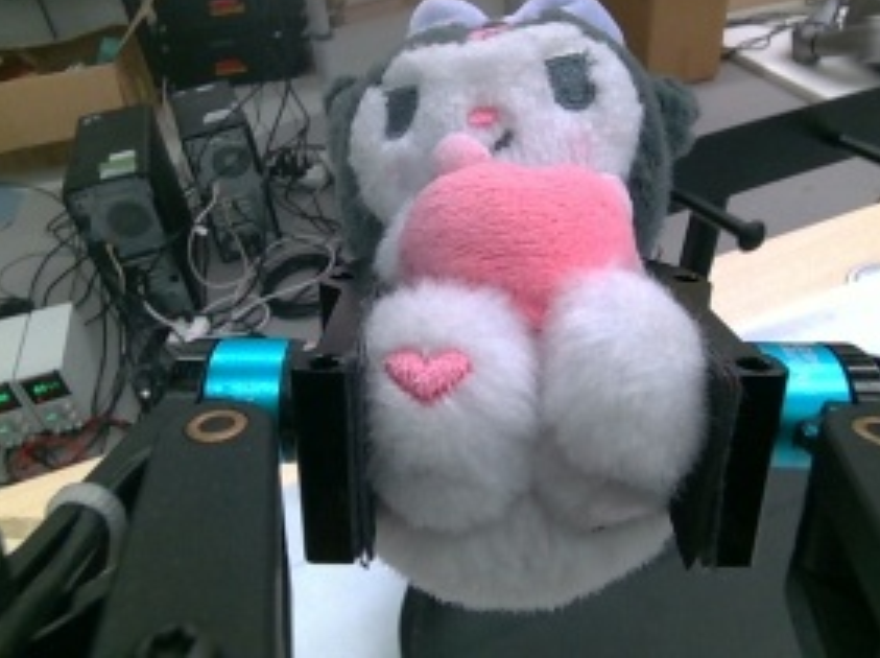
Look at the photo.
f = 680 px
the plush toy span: 3.1 inches
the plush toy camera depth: 3.4 inches
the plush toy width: 1.3 inches
